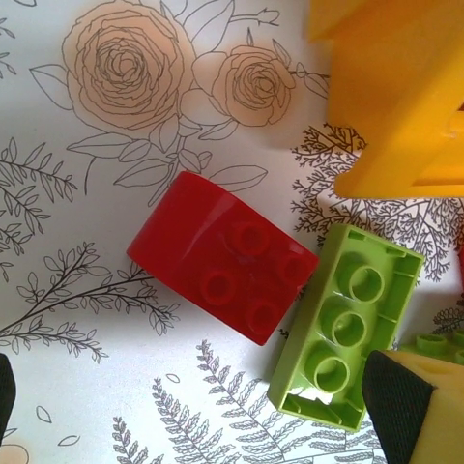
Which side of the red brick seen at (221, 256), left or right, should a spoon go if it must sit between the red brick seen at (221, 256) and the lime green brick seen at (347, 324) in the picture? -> right
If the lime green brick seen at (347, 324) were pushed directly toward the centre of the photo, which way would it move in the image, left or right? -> left
